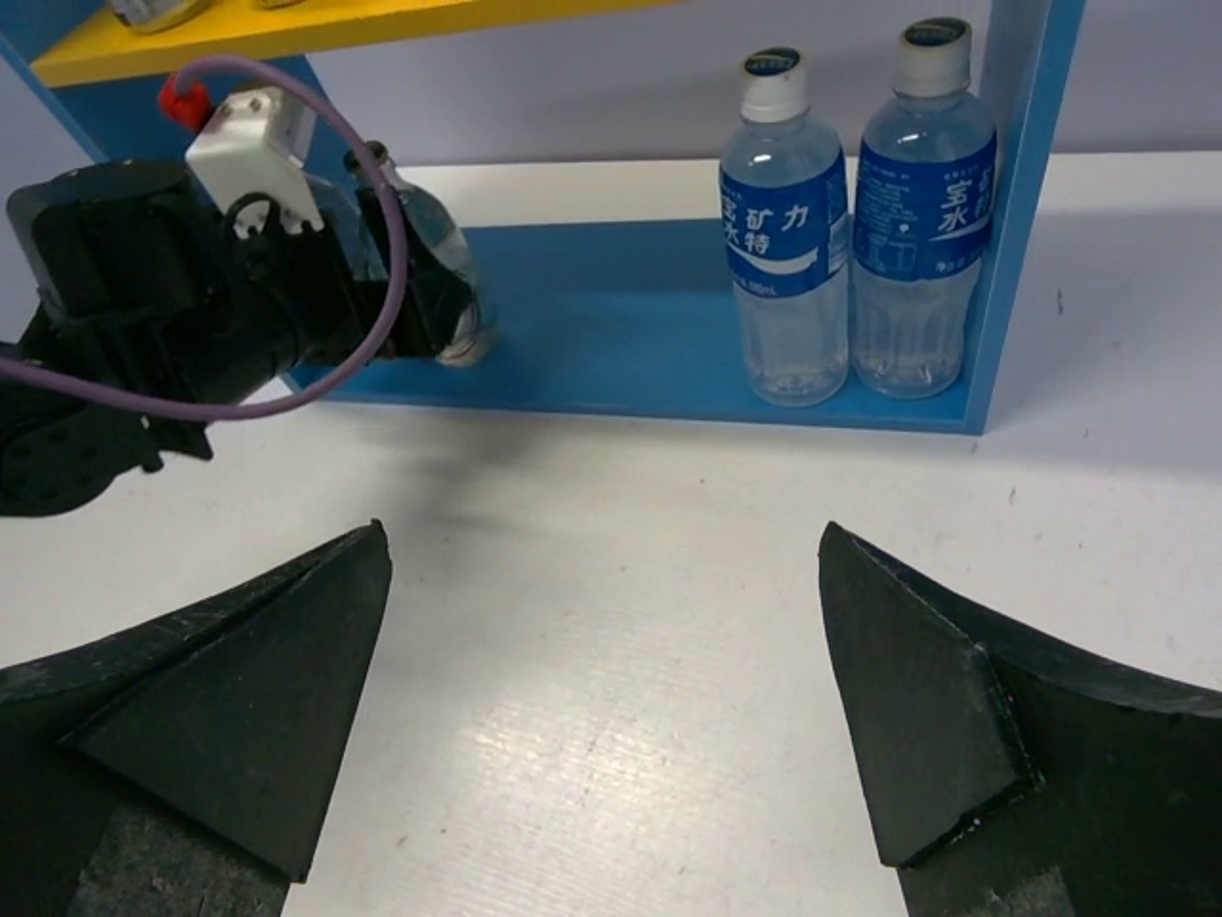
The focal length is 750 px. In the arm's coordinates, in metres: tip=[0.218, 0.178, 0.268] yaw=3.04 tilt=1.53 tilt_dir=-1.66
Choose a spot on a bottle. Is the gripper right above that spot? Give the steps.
Bottle: pixel (927, 170)
Spot straight below the gripper: (758, 824)
Gap right in the image ≈ 0.119 m
Gap up in the image ≈ 0.232 m
Image right, in the arm's axes = (cos(yaw), sin(yaw)) = (cos(3.04), sin(3.04)) = (-0.995, 0.101)
Image up, in the arm's axes = (-sin(yaw), cos(yaw)) = (-0.101, -0.995)
Move = gap right × image right + gap up × image up = 0.119 × (-0.995, 0.101) + 0.232 × (-0.101, -0.995) = (-0.142, -0.219) m
New position = tip + move = (0.218, 0.178) + (-0.142, -0.219) = (0.076, -0.041) m
Length of the move = √((-0.142)² + (-0.219)²) = 0.261 m
Lined up (within 0.02 m)? 0.261 ≥ 0.02, so no
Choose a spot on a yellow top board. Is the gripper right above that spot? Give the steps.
Yellow top board: pixel (100, 52)
Spot straight below the gripper: (758, 824)
Gap right in the image ≈ -0.270 m
Gap up in the image ≈ 0.316 m
Image right, in the arm's axes = (cos(yaw), sin(yaw)) = (cos(3.04), sin(3.04)) = (-0.995, 0.101)
Image up, in the arm's axes = (-sin(yaw), cos(yaw)) = (-0.101, -0.995)
Move = gap right × image right + gap up × image up = -0.270 × (-0.995, 0.101) + 0.316 × (-0.101, -0.995) = (0.237, -0.342) m
New position = tip + move = (0.218, 0.178) + (0.237, -0.342) = (0.455, -0.164) m
Length of the move = √(0.237² + (-0.342)²) = 0.416 m
Lined up (within 0.02 m)? 0.416 ≥ 0.02, so no
